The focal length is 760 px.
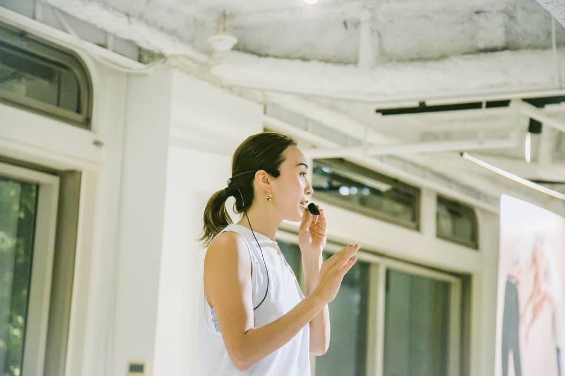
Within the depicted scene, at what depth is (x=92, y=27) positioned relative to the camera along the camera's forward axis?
136 inches

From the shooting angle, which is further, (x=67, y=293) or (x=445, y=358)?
(x=445, y=358)

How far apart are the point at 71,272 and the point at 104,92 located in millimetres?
881

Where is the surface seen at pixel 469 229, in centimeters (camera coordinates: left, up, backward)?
(-182, -41, -743)

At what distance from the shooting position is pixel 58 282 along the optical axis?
3527 mm

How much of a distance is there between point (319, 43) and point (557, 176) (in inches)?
114

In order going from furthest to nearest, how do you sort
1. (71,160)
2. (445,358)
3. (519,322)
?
(445,358)
(519,322)
(71,160)

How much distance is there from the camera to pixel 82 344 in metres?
3.49

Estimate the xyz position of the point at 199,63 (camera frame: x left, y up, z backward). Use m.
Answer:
(0.41, 0.61, -3.74)

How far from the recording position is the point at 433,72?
11.8 ft

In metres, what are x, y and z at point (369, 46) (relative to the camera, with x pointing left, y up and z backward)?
(-0.43, 0.70, -3.75)

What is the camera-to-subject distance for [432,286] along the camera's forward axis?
717 cm

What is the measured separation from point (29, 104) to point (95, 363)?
122 centimetres

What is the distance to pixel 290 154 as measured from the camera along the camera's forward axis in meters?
1.73

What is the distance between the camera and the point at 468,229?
7.42 metres

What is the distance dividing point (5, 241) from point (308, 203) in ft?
6.82

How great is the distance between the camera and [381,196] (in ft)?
20.1

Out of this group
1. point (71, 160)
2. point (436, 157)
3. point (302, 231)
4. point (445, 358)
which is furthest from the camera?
point (445, 358)

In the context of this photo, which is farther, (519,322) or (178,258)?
(519,322)

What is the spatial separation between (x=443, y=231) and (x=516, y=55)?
3.65 metres

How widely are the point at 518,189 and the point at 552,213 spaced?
1382 mm

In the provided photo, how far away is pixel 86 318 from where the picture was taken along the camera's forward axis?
3.51 metres
